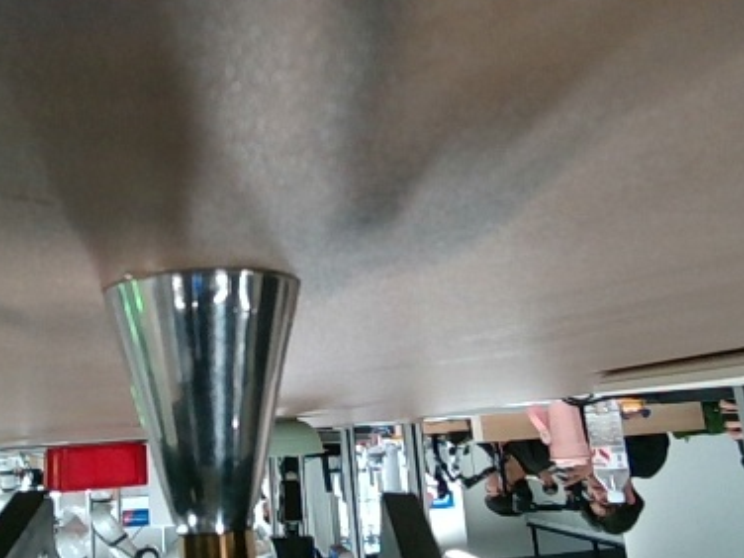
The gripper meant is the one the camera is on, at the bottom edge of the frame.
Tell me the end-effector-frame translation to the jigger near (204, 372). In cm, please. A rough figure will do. Looks like 0 centimeters to the left, 4 centimeters up and 2 centimeters back.
